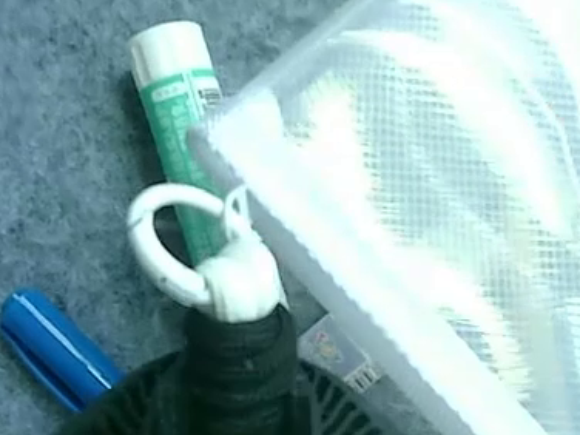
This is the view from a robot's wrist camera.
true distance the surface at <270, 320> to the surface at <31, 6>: 12.2 centimetres
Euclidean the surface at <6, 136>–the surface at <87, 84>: 2.5 centimetres
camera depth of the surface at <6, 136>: 18.1 centimetres
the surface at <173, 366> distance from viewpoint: 11.7 centimetres
